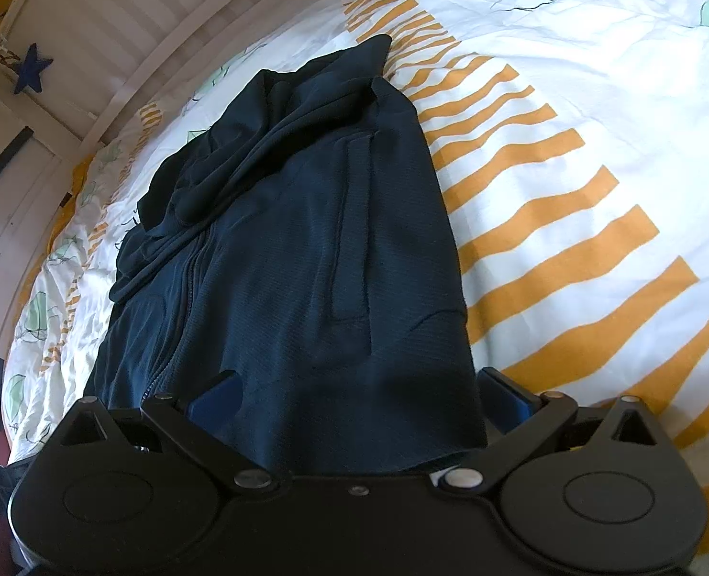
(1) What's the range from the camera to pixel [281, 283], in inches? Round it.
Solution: 8 inches.
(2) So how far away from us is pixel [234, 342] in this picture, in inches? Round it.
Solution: 8 inches.
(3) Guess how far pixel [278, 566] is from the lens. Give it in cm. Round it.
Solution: 4 centimetres.
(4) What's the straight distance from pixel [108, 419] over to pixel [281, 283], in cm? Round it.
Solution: 14 centimetres.
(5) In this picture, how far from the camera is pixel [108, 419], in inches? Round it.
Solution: 3 inches.
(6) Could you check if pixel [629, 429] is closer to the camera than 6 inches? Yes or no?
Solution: Yes.
